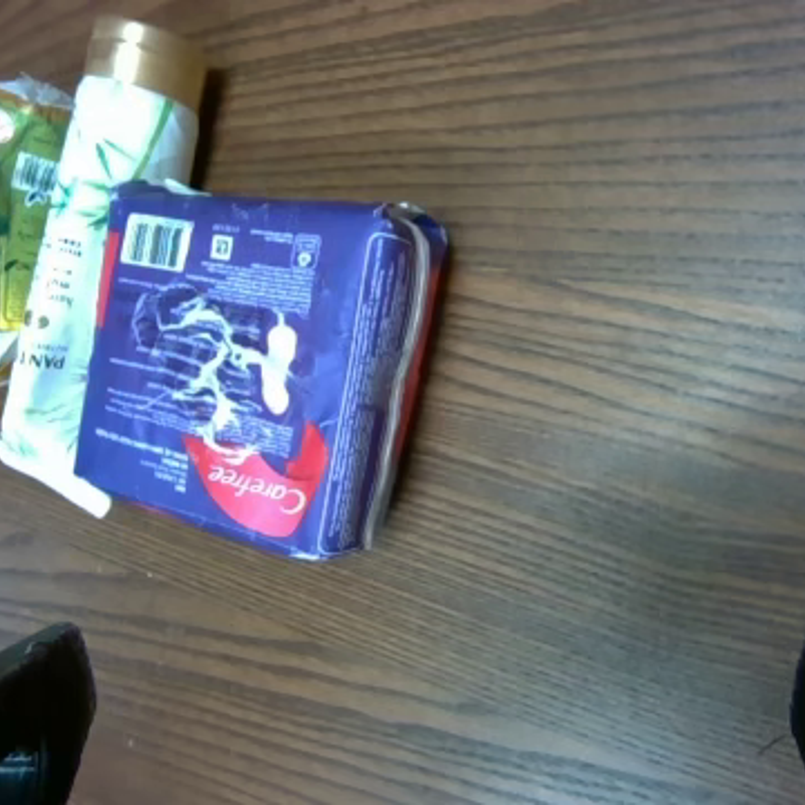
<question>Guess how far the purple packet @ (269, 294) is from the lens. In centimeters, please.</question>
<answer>24.7 cm</answer>
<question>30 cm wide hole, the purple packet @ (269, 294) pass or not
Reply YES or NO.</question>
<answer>YES</answer>
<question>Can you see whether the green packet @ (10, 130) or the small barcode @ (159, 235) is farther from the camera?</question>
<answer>the green packet</answer>
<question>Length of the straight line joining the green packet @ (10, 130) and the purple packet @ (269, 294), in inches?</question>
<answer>6.6 in</answer>
